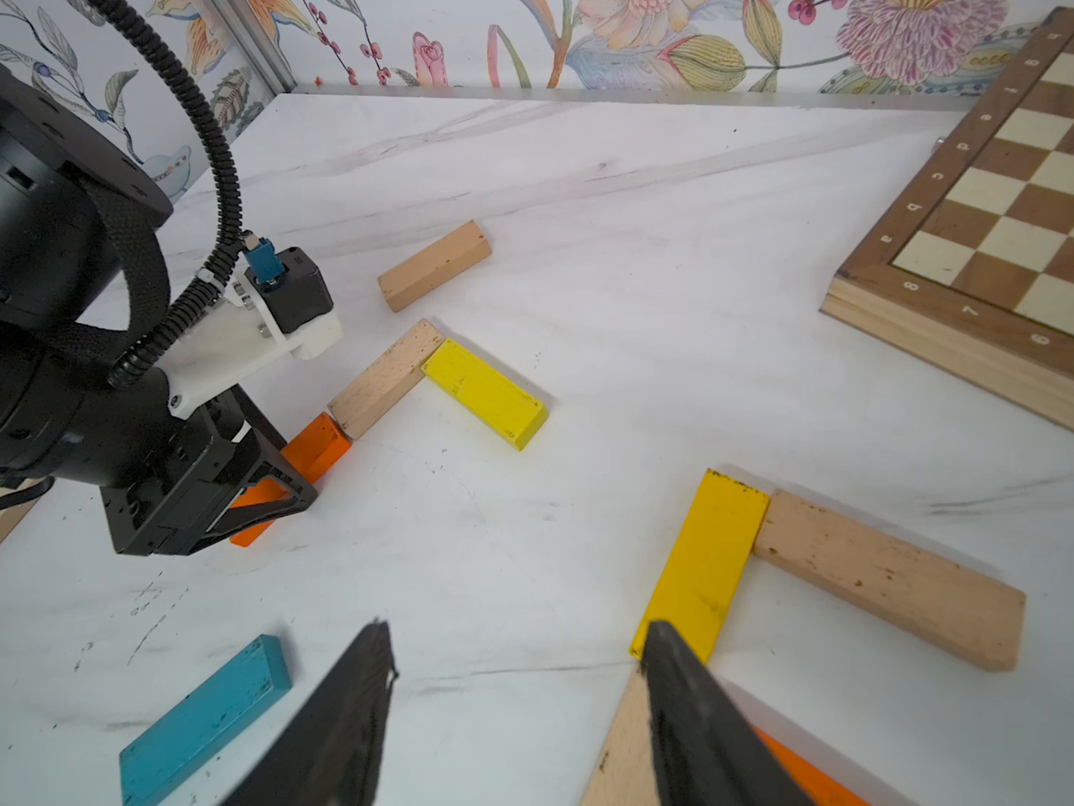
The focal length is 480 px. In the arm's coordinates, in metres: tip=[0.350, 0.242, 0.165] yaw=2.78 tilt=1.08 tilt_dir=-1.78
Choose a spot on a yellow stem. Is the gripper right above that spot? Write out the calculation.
Yellow stem: at (707, 563)
Spot straight below the gripper: (605, 695)
Offset right in the image ≈ 0.052 m
Offset up in the image ≈ 0.047 m
Image right, in the arm's axes = (cos(yaw), sin(yaw)) = (cos(2.78), sin(2.78)) = (-0.935, 0.354)
Image up, in the arm's axes = (-sin(yaw), cos(yaw)) = (-0.354, -0.935)
Move = offset right × image right + offset up × image up = 0.052 × (-0.935, 0.354) + 0.047 × (-0.354, -0.935) = (-0.065, -0.026) m
New position = tip + move = (0.350, 0.242) + (-0.065, -0.026) = (0.285, 0.216) m
Length of the move = √((-0.065)² + (-0.026)²) = 0.070 m
Lined up (within 0.02 m)? 0.070 ≥ 0.02, so no
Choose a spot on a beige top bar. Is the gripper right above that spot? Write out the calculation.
Beige top bar: at (886, 578)
Spot straight below the gripper: (605, 695)
Offset right in the image ≈ 0.120 m
Offset up in the image ≈ 0.038 m
Image right, in the arm's axes = (cos(yaw), sin(yaw)) = (cos(2.78), sin(2.78)) = (-0.935, 0.354)
Image up, in the arm's axes = (-sin(yaw), cos(yaw)) = (-0.354, -0.935)
Move = offset right × image right + offset up × image up = 0.120 × (-0.935, 0.354) + 0.038 × (-0.354, -0.935) = (-0.126, 0.007) m
New position = tip + move = (0.350, 0.242) + (-0.126, 0.007) = (0.224, 0.249) m
Length of the move = √((-0.126)² + 0.007²) = 0.126 m
Lined up (within 0.02 m)? 0.126 ≥ 0.02, so no
